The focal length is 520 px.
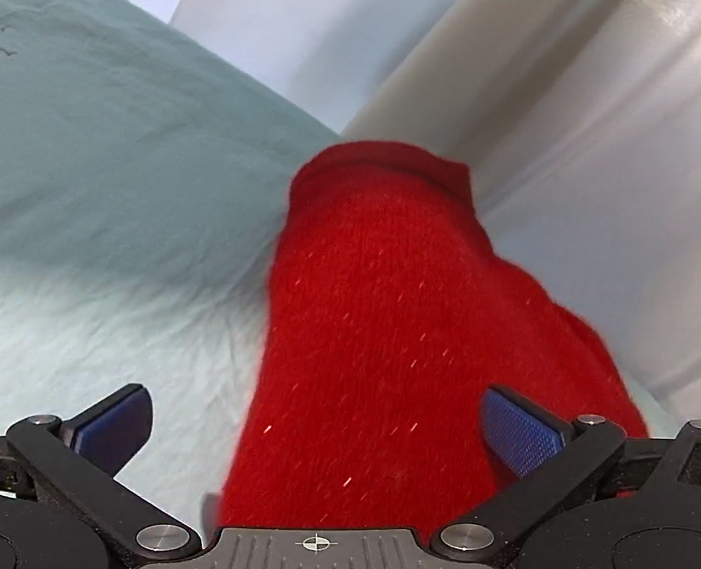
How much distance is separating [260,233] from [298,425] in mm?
175

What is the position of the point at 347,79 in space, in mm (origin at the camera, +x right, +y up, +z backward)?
(-1, 179, -431)

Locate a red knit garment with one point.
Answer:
(402,333)

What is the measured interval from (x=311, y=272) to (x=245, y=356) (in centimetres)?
6.4

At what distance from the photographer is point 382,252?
0.715ft

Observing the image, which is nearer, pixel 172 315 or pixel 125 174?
pixel 172 315

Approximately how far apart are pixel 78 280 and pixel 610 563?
0.763 ft

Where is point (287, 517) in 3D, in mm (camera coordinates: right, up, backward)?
(-17, -67, -138)

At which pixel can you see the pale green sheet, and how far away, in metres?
[37, 167], 0.240 metres

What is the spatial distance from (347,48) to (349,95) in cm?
4.3

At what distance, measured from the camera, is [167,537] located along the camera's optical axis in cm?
6.2

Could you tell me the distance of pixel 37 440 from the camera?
79 mm

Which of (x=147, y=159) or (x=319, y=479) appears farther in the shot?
(x=147, y=159)

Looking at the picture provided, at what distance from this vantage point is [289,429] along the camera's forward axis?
0.160 m

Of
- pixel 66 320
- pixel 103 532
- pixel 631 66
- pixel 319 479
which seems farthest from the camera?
pixel 631 66

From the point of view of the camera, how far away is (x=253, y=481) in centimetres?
15.0

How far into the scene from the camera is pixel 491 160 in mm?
457

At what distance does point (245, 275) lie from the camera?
0.285 metres

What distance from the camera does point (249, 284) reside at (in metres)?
0.282
